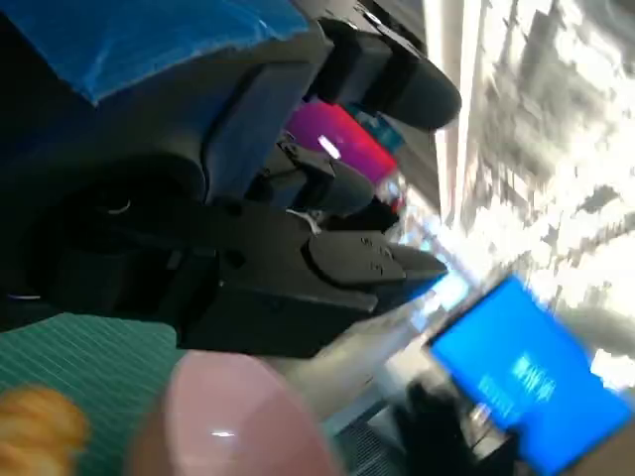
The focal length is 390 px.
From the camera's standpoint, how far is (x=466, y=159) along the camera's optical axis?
4860 millimetres

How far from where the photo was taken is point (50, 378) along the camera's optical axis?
0.286 meters

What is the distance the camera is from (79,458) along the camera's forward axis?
263 mm

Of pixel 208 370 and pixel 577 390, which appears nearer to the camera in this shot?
pixel 208 370

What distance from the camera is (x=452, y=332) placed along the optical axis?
1201 millimetres

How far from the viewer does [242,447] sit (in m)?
0.372

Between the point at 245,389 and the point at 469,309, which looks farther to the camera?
the point at 469,309

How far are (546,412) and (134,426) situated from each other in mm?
1240

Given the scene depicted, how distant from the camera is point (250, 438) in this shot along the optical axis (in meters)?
0.377

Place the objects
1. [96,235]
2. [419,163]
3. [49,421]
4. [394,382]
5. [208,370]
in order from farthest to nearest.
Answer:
1. [419,163]
2. [394,382]
3. [208,370]
4. [49,421]
5. [96,235]

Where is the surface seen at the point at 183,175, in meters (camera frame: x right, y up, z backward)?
(-0.023, 0.011, -0.067)

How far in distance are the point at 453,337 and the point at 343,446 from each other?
20.14 inches

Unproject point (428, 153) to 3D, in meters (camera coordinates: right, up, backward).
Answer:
(1.424, 1.112, -4.943)

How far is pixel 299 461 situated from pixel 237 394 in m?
0.089

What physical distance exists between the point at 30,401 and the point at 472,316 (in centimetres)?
119.6

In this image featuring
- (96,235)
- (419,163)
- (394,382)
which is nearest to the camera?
(96,235)

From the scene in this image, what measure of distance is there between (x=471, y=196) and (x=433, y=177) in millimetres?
542

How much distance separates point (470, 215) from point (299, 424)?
4934mm

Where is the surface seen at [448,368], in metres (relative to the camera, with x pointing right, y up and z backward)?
(0.405, -0.391, -1.182)

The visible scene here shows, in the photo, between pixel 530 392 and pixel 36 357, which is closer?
pixel 36 357

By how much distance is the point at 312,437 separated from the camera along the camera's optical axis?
383 mm

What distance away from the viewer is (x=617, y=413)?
3.794ft

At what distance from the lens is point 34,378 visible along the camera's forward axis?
0.276 m
